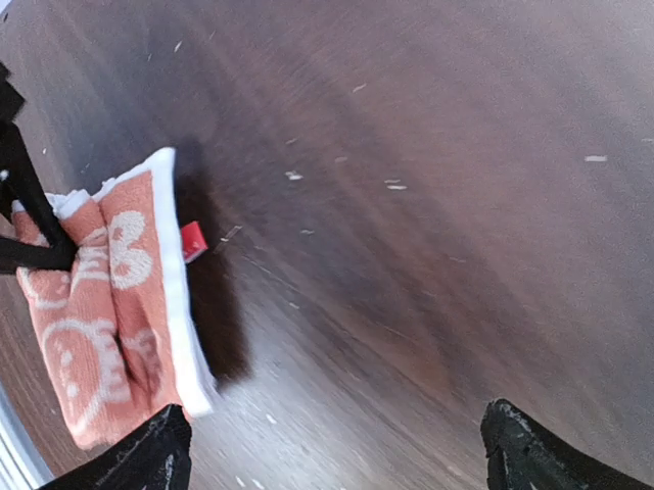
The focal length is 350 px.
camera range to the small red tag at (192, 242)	159 mm
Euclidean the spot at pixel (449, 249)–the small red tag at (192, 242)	120 mm
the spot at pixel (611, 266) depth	139 mm
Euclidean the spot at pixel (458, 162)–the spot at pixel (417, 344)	86 mm
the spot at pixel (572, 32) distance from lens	153 mm
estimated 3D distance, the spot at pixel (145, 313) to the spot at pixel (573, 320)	210 mm
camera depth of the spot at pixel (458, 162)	154 mm
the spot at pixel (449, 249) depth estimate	150 mm
